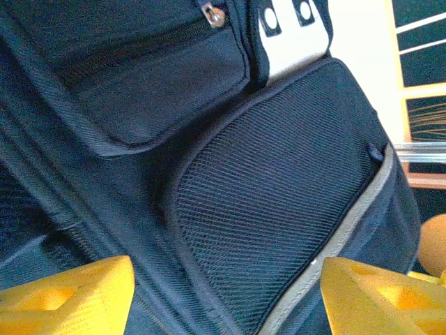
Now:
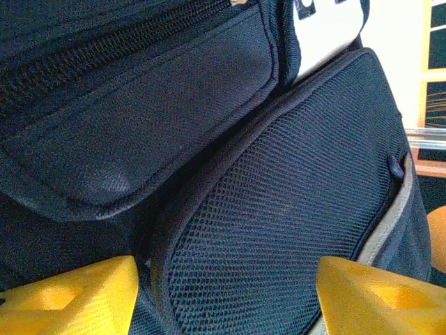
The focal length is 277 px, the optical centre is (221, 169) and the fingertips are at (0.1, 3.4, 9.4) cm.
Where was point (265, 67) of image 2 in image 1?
[239, 69]
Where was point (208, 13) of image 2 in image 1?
[193, 33]
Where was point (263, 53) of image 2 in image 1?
[236, 59]
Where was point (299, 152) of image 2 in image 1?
[278, 131]
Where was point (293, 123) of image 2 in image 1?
[270, 108]
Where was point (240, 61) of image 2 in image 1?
[219, 64]
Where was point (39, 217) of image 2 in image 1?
[91, 150]
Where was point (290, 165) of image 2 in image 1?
[270, 140]
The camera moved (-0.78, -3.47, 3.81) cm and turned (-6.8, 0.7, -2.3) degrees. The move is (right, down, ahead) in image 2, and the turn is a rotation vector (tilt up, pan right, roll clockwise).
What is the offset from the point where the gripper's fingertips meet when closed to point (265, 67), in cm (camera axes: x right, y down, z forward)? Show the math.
In image 1: (239, 69)
Lens distortion: small
Without the rotation = (239, 69) rotated by (6.8, -0.7, 2.3) degrees = (241, 31)
Disparity in y = 31 − 67 = -36 px
Pixels from centre = 31 − 169 = -138 px
Depth = (focal length × move down − pixels from centre × move ahead) ÷ disparity = (277 × (-3.47) − (-138) × 3.81) ÷ (-36) = (-961.19 − (-525.78)) ÷ (-36) = -435.41 ÷ (-36) = 12.1 cm
Right of the camera = (x − centre x) × depth ÷ focal length = (265 − 221) × 12.1 ÷ 277 = 1.9 cm
Down from the camera = (y − centre y) × depth ÷ focal length = (67 − 169) × 12.1 ÷ 277 = -4.5 cm
From the fingertips = (right, down, depth) − fingertips = (1.9, -4.5, 12.1) − (0.1, 3.4, 9.4) = (1.8, -7.9, 2.7) cm
Between the fingers? no
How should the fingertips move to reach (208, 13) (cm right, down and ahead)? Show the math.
In image 1: (193, 33)
Lens distortion: small
Without the rotation = (193, 33) rotated by (6.8, -0.7, 2.3) degrees = (194, -12)
Disparity in y = -12 − 13 = -25 px
Pixels from centre = -12 − 169 = -181 px
Depth = (focal length × move down − pixels from centre × move ahead) ÷ disparity = (277 × (-3.47) − (-181) × 3.81) ÷ (-25) = (-961.19 − (-689.61)) ÷ (-25) = -271.58 ÷ (-25) = 10.9 cm
Right of the camera = (x − centre x) × depth ÷ focal length = (208 − 221) × 10.9 ÷ 277 = -0.5 cm
Down from the camera = (y − centre y) × depth ÷ focal length = (13 − 169) × 10.9 ÷ 277 = -6.1 cm
From the fingertips = (right, down, depth) − fingertips = (-0.5, -6.1, 10.9) − (0.1, 3.4, 9.4) = (-0.6, -9.5, 1.5) cm
Between the fingers? no
